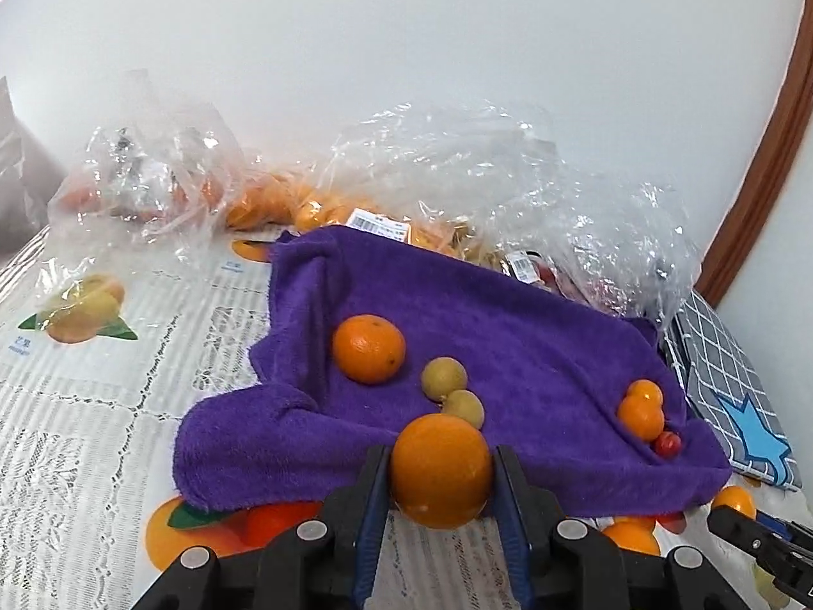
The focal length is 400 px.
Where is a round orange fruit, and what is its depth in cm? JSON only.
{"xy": [639, 415], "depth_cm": 27.2}
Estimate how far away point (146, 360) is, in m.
0.169
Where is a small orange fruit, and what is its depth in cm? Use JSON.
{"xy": [370, 348], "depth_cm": 20.9}
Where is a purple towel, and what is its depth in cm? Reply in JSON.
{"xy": [551, 365], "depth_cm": 32.2}
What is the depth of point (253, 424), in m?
0.135
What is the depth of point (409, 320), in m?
0.292
